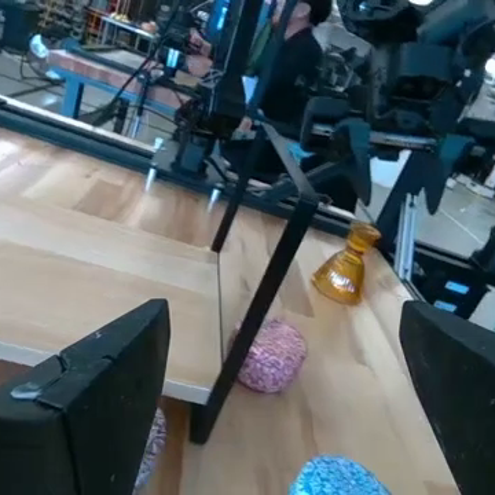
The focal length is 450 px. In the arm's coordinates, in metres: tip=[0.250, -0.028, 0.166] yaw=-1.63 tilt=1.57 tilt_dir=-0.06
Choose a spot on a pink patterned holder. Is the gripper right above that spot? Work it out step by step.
Pink patterned holder: at (278, 351)
Going straight down, the gripper lands: below the image
Offset right in the image ≈ 0.057 m
Offset up in the image ≈ 0.200 m
Image right, in the arm's axes = (cos(yaw), sin(yaw)) = (cos(-1.63), sin(-1.63)) = (-0.059, -0.998)
Image up, in the arm's axes = (-sin(yaw), cos(yaw)) = (0.998, -0.059)
Move = offset right · image right + offset up · image up = 0.057 · (-0.059, -0.998) + 0.200 · (0.998, -0.059) = (0.196, -0.069) m
Target = tip + move = (0.250, -0.028) + (0.196, -0.069) = (0.446, -0.097) m
Length of the move = √(0.196² + (-0.069)²) = 0.208 m
Lined up (within 0.02 m)? 0.208 ≥ 0.02, so no
